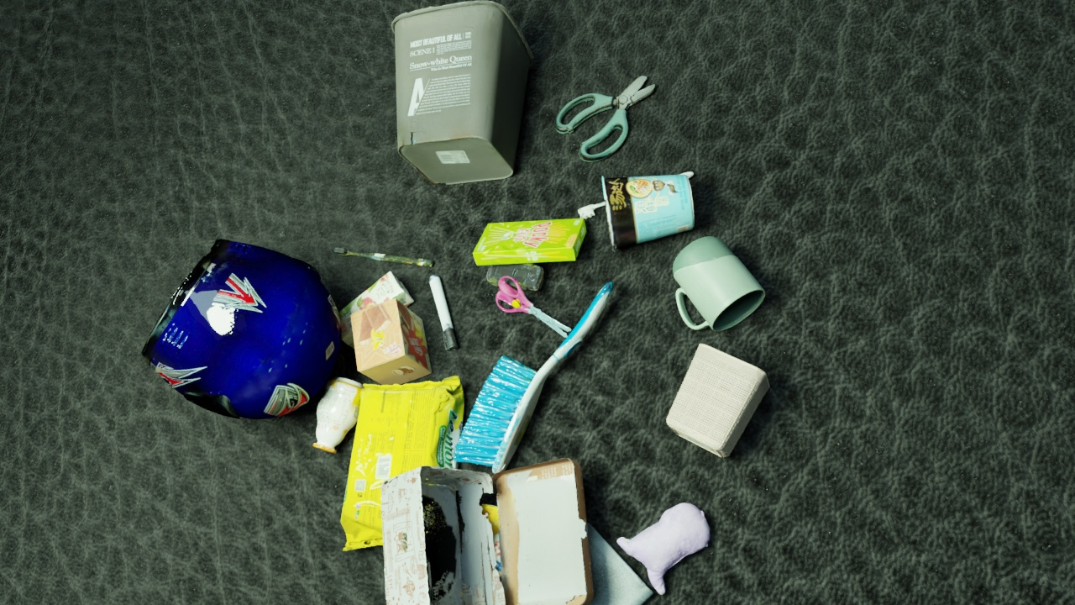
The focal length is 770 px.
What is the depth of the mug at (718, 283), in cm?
103.7
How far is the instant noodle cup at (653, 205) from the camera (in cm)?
109.4
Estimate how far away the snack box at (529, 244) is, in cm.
115.2
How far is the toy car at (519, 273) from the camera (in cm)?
115.6
